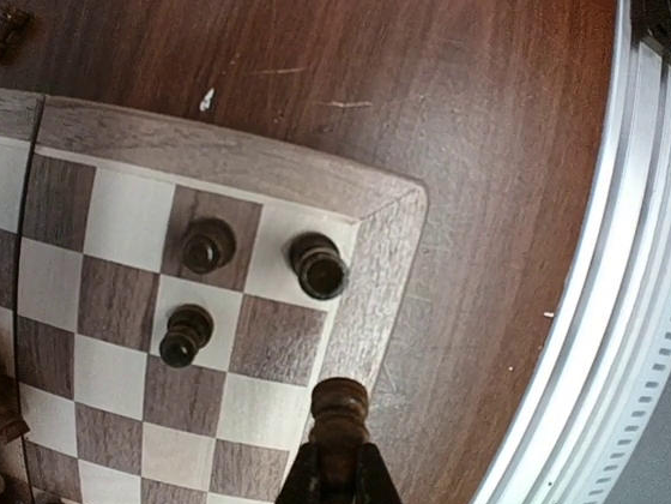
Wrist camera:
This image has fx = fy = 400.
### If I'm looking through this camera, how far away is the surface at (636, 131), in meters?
0.172

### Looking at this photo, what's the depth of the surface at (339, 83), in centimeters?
15.0

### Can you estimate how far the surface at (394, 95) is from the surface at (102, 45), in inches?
4.9

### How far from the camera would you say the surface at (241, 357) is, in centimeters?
13.7

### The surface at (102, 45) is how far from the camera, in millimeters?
133

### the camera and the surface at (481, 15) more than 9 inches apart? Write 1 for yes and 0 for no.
0

